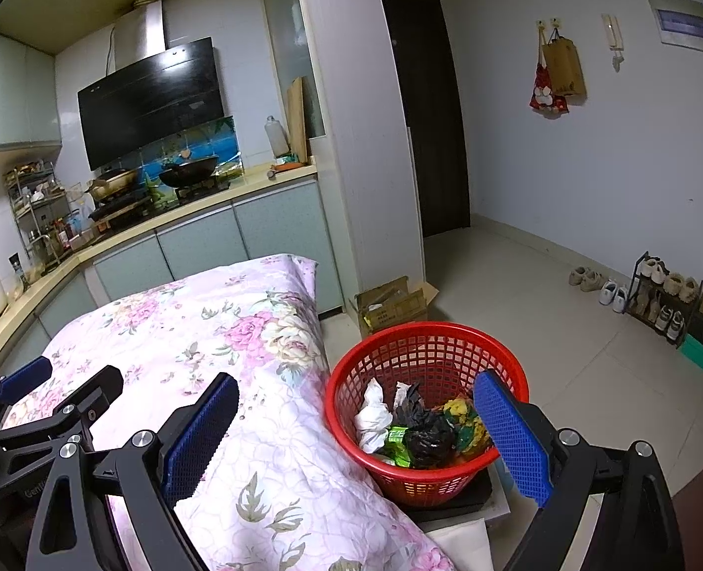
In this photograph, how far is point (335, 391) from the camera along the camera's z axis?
0.300 meters

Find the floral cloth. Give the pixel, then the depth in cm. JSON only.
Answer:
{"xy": [210, 354], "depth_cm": 36.2}

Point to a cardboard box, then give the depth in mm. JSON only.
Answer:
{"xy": [394, 304], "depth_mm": 1160}

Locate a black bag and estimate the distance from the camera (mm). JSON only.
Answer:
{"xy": [429, 438], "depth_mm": 272}

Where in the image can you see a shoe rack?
[667, 299]

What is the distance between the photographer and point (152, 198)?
4.816 ft

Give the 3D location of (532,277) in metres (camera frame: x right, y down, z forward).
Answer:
(1.061, -0.055, 1.568)

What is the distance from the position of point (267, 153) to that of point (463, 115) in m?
1.514

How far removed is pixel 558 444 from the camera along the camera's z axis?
0.059 m

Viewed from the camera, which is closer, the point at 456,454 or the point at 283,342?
the point at 456,454

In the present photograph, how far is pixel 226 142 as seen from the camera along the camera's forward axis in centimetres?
151.5

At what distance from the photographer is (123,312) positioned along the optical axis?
1.679 ft

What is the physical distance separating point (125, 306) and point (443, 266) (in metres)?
1.726

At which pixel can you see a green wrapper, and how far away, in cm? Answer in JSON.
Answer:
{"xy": [399, 436], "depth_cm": 29.8}

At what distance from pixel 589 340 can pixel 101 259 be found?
2.203 metres

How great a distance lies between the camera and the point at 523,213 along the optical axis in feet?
6.225

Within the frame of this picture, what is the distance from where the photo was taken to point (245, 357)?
1.122ft

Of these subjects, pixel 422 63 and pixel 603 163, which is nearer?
pixel 603 163

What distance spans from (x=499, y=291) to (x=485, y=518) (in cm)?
134.8

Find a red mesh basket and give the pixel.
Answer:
[354,389]

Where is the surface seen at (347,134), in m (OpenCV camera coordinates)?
(-0.016, -0.531, 0.981)

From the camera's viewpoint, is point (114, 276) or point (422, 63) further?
point (422, 63)

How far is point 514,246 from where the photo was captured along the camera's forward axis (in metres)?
1.944
